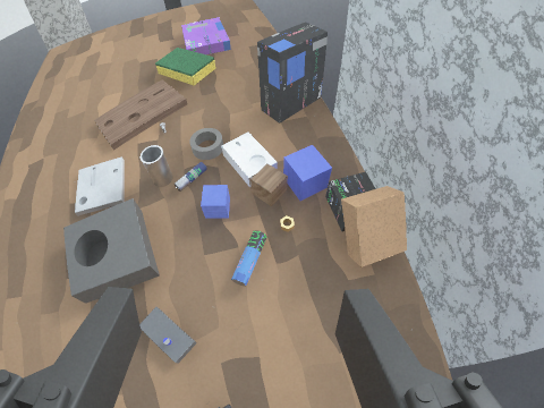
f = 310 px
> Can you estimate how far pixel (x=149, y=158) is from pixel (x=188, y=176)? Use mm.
61 millimetres
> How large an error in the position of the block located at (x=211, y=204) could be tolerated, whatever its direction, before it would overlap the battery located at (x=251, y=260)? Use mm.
40 millimetres
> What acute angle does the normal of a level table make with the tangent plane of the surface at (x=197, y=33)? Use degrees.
90 deg
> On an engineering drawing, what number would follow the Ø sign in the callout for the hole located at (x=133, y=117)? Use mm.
24 millimetres
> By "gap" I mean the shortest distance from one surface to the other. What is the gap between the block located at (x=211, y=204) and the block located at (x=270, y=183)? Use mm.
30 millimetres
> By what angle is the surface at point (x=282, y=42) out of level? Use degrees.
0 deg
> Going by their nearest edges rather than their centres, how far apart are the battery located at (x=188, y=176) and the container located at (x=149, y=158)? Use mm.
13 millimetres
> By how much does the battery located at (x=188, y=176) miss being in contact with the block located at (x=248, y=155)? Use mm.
33 millimetres
